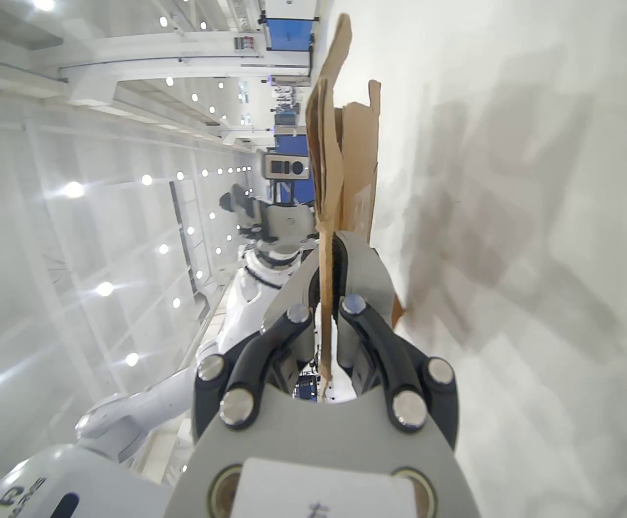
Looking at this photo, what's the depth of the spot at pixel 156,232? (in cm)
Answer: 511.1 centimeters
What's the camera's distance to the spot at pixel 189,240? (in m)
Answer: 6.184 meters
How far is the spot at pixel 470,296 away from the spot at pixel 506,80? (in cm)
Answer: 12.3 centimeters
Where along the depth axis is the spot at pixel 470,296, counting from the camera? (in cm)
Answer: 15.2 centimeters
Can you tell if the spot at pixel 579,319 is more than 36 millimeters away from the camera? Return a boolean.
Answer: true
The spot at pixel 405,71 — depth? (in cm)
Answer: 22.1 centimeters
